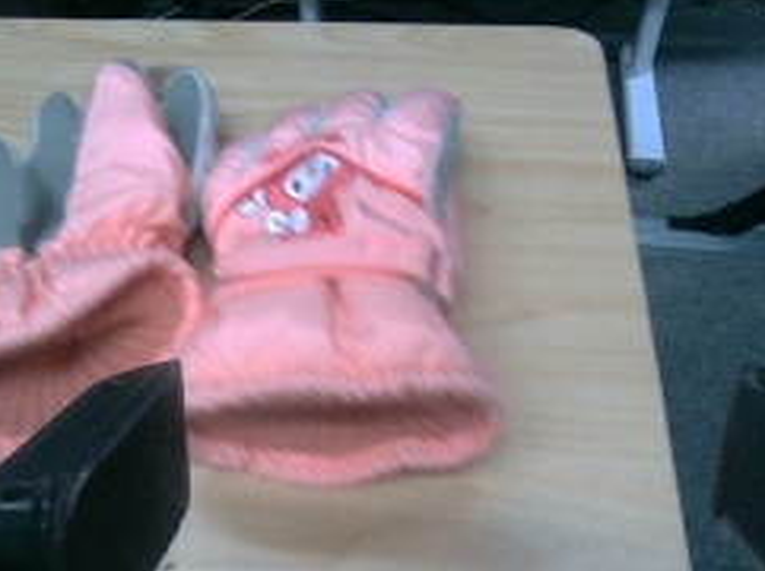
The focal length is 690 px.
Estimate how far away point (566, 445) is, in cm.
22.1
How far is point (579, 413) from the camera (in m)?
0.23
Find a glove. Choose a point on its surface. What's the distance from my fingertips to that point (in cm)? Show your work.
Where the fingertips would meet: pixel (437, 410), depth: about 11.2 cm
Glove: pixel (341, 394), depth: about 17.7 cm
Forward = object depth - fingertip depth = 17.7 - 11.2 = 6.5 cm
Right of the fingertips: about -2.0 cm
Down from the fingertips: about 0.0 cm
Total distance = sqrt(forward^2 + right^2 + down^2) = sqrt(6.5^2 + (-2.0)^2 + 0.0^2) = 6.8 cm
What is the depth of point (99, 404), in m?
0.08
